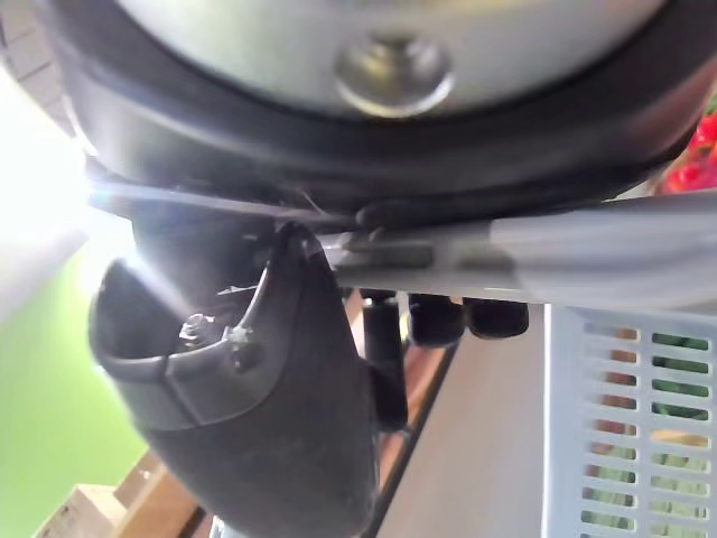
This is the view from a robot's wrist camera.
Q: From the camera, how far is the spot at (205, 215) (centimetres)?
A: Estimated at 6.3 centimetres.
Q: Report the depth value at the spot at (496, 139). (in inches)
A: 2.1 inches from the camera.
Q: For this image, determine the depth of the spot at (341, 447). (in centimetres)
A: 7.5 centimetres or so.
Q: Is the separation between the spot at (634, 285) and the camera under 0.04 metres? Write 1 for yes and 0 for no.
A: 0
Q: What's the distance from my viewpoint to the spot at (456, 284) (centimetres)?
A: I'd estimate 7.5 centimetres.
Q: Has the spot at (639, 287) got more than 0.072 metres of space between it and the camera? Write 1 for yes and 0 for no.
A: 0
